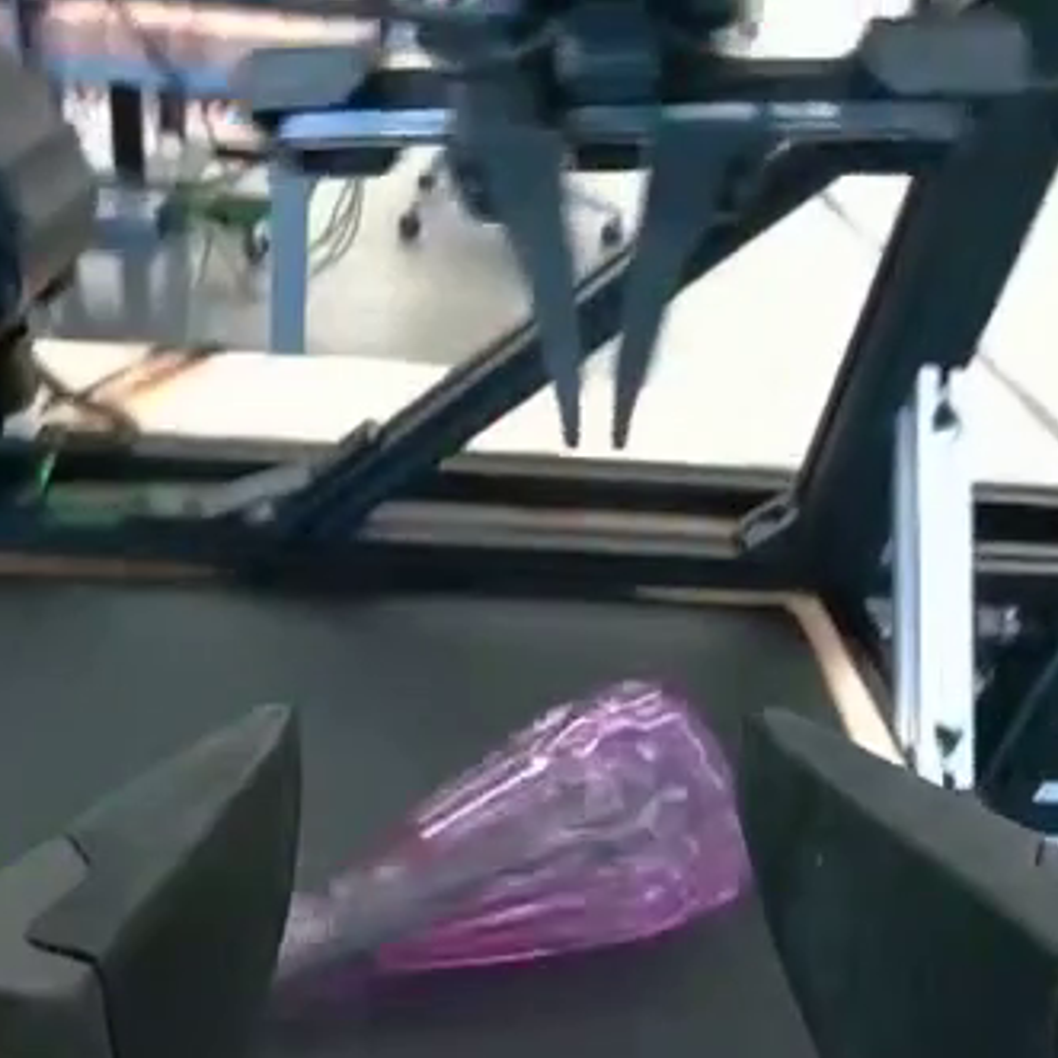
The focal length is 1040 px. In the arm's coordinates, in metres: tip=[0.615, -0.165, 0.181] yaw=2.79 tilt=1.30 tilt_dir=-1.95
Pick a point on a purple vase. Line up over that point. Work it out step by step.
Purple vase: pixel (570, 848)
Going straight down, the gripper lands: below the image
Offset right in the image ≈ 0.038 m
Offset up in the image ≈ 0.106 m
Image right, in the arm's axes = (cos(yaw), sin(yaw)) = (cos(2.79), sin(2.79)) = (-0.939, 0.344)
Image up, in the arm's axes = (-sin(yaw), cos(yaw)) = (-0.344, -0.939)
Move = offset right × image right + offset up × image up = 0.038 × (-0.939, 0.344) + 0.106 × (-0.344, -0.939) = (-0.072, -0.086) m
New position = tip + move = (0.615, -0.165) + (-0.072, -0.086) = (0.543, -0.251) m
Distance to move = √((-0.072)² + (-0.086)²) = 0.112 m
Lined up already (within 0.02 m)? 0.112 ≥ 0.02, so no
